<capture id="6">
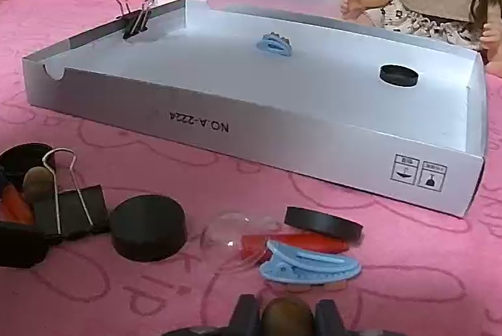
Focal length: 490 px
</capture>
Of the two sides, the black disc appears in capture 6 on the left.
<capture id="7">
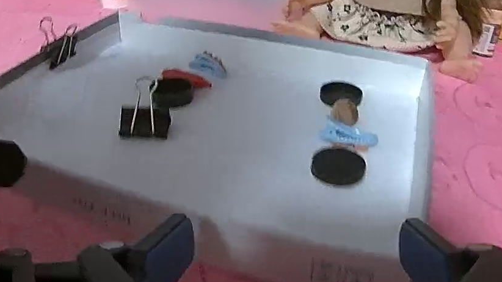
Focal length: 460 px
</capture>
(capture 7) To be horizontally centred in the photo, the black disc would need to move left.
